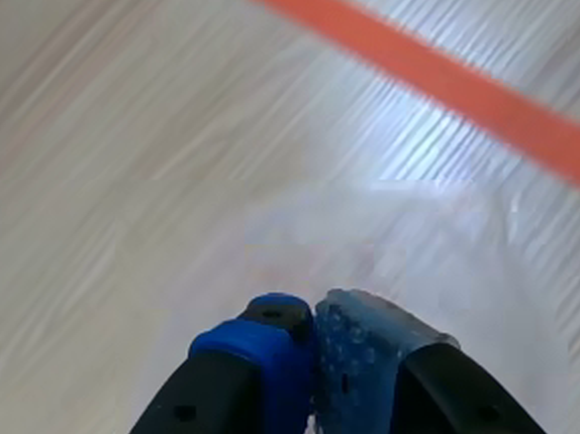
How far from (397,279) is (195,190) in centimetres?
9.0

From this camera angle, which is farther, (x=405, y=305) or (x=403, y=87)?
(x=403, y=87)

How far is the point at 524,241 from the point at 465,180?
0.031 metres

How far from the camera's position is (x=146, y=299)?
0.296m

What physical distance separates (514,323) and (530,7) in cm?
12.6

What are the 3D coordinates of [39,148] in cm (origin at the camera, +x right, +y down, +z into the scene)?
(-11.0, -3.0, 34.8)

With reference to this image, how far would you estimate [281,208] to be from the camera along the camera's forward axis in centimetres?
29.9

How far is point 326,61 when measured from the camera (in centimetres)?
32.5

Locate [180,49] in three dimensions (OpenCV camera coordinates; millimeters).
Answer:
(-48, -72, 351)

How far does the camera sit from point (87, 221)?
0.322 metres

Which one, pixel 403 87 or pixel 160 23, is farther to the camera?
pixel 160 23

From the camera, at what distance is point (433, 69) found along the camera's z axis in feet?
1.011

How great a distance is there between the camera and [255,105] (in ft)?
1.066

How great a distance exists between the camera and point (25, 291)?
1.032ft

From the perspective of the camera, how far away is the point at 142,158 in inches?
12.94

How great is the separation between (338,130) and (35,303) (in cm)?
13.7

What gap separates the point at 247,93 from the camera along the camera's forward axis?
0.329 metres

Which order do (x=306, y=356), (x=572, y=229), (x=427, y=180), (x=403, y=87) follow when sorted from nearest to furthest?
(x=306, y=356)
(x=572, y=229)
(x=427, y=180)
(x=403, y=87)

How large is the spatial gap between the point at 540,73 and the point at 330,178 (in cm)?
8.3

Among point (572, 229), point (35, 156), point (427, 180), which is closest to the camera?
point (572, 229)

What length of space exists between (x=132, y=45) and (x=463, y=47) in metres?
0.146

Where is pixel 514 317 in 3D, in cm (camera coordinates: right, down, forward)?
(7.1, 3.2, 25.5)

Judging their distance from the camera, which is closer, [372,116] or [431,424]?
[431,424]
